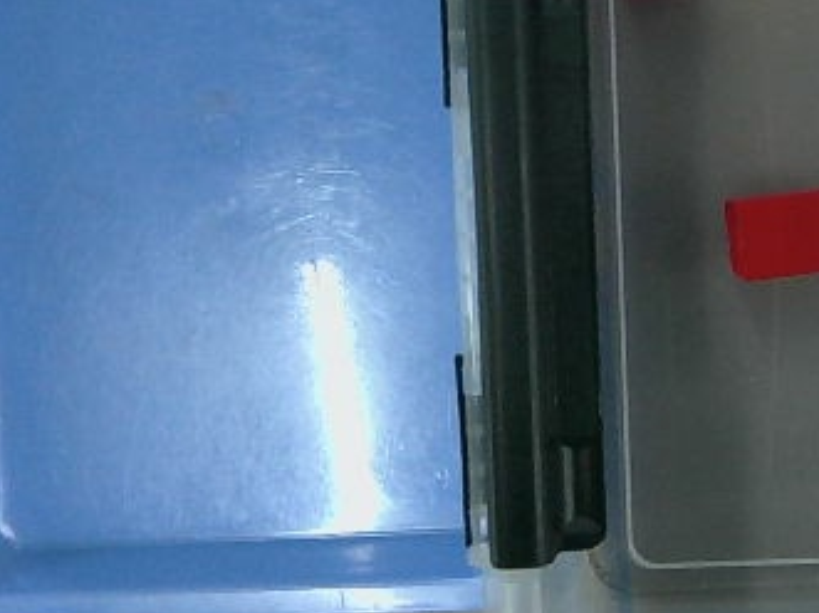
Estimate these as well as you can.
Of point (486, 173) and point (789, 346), point (486, 173) is higher.
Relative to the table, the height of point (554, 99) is 6 in.
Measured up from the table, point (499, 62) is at 7 in.
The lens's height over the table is 19 in.
